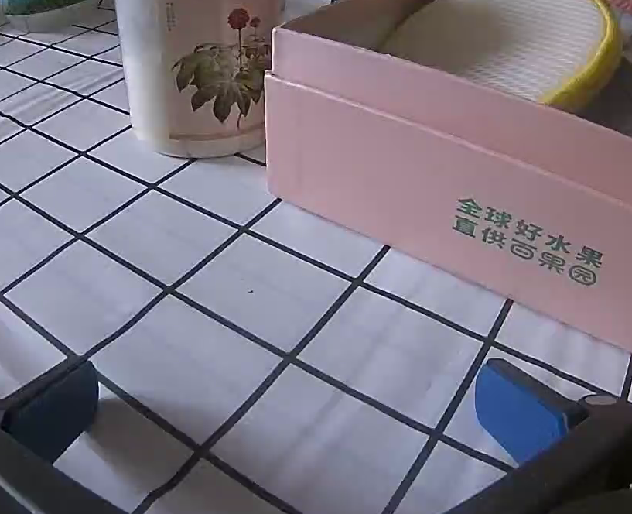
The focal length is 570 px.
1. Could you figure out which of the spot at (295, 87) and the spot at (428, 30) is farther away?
spot at (428, 30)
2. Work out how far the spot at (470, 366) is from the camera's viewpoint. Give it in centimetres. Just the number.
16.5
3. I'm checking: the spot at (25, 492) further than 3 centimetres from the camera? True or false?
True.
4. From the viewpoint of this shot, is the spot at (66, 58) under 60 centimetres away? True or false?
True.
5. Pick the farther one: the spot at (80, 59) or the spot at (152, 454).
spot at (80, 59)
